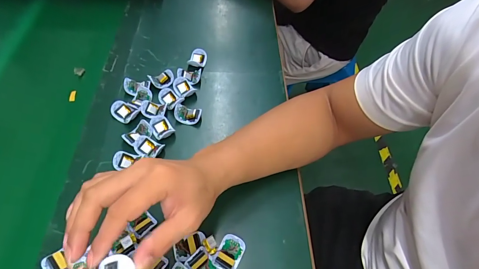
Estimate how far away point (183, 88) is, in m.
0.494
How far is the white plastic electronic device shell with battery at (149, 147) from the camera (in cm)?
42.8
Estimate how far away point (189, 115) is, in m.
0.463
